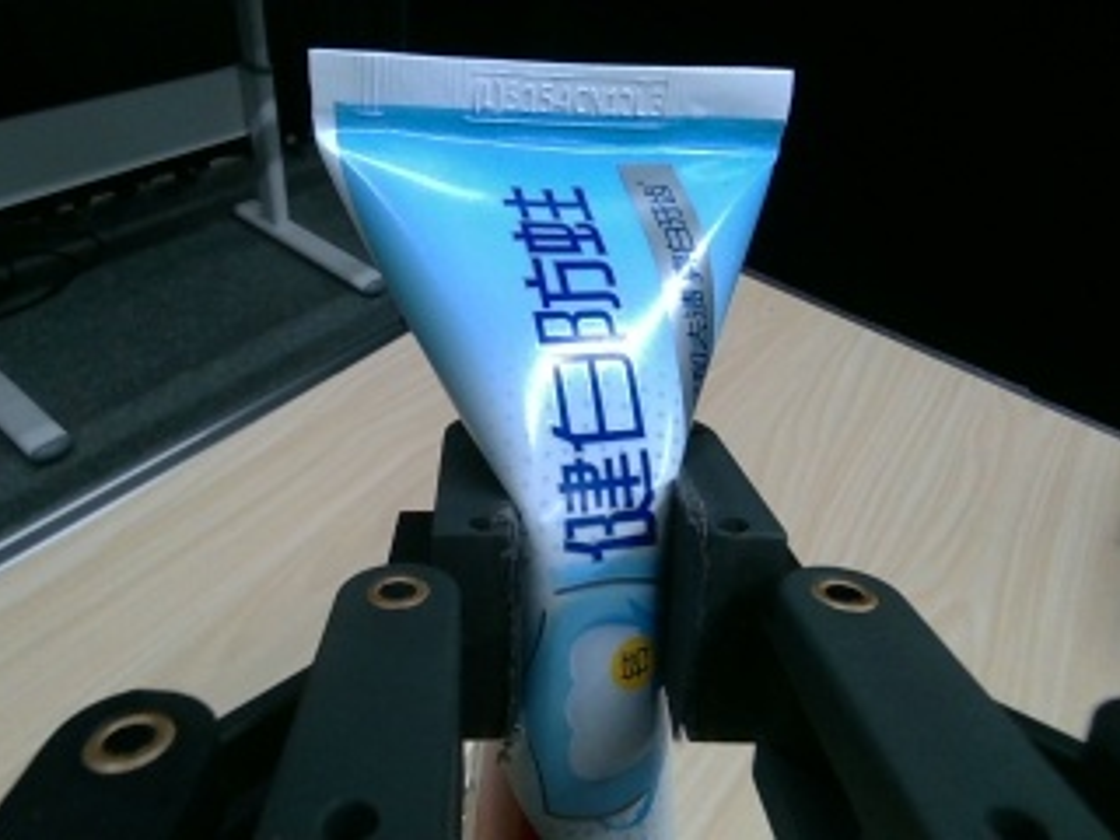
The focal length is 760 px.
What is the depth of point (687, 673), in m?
0.079
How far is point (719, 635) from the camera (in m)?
0.077
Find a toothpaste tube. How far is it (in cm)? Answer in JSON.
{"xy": [551, 183], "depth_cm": 9.2}
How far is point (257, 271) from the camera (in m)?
1.763
